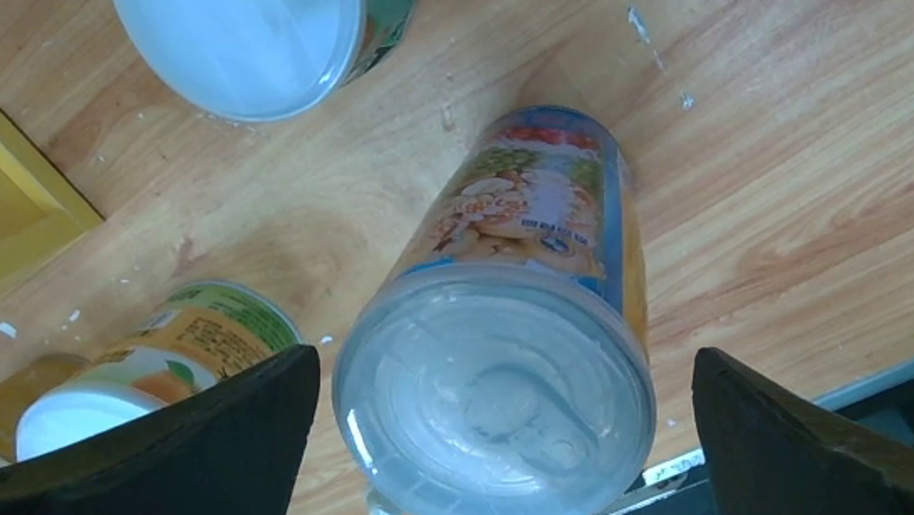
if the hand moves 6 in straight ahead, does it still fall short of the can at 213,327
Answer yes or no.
No.
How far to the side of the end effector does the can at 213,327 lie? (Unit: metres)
The TCP must translate sideways to align with the can at 213,327, by 0.124 m to the left.
